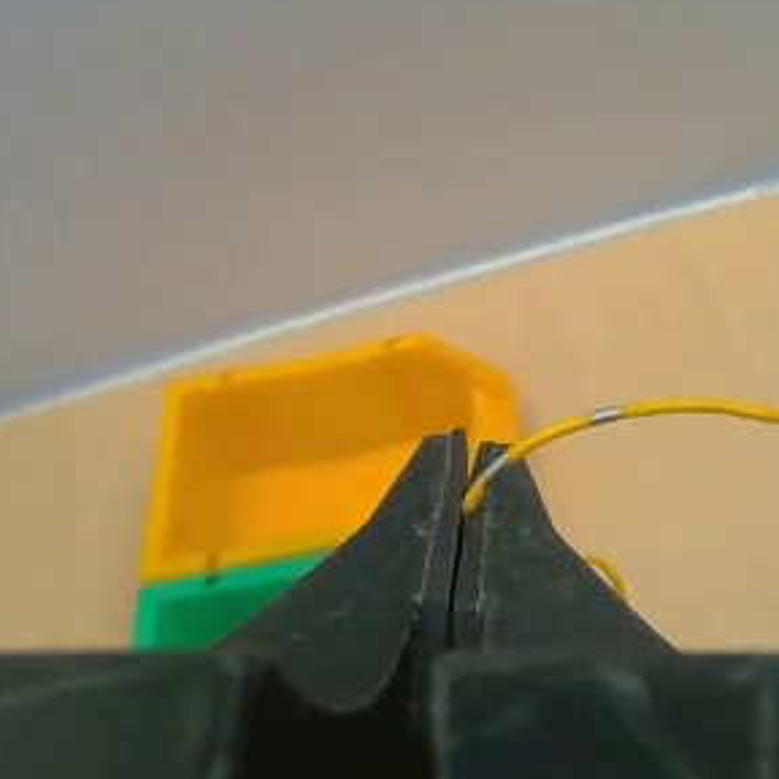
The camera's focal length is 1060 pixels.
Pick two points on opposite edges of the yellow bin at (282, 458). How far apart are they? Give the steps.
Actual size ≈ 18.3 cm
Opposite edges: (156, 485), (514, 413)
Apparent size = sqrt((514 - 156)^2 + (485 - 413)^2) = 365 px
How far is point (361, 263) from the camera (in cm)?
66.6
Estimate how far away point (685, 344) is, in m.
0.621
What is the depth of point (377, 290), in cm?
68.3
